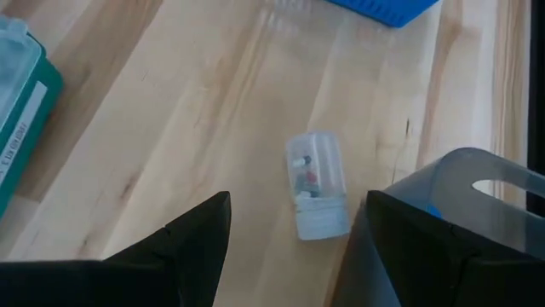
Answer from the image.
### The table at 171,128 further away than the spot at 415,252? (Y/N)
Y

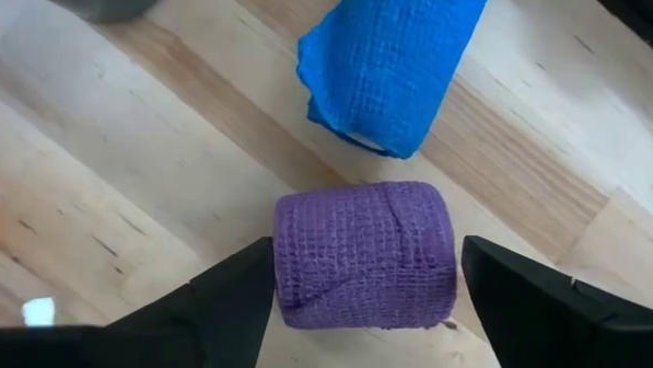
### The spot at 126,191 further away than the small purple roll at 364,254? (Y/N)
Y

